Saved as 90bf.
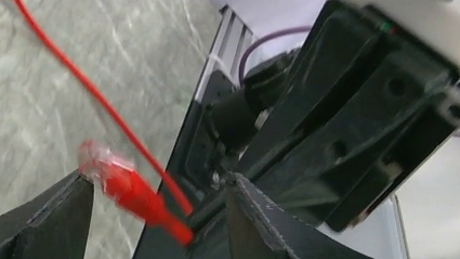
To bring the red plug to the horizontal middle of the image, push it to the right.
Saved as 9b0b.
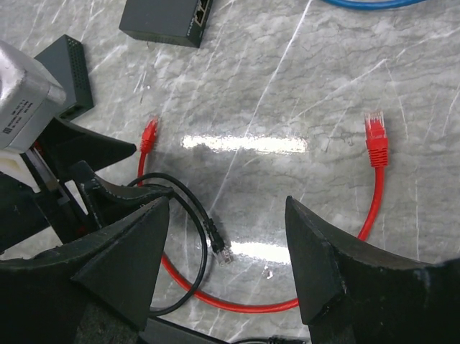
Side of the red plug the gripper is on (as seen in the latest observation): left
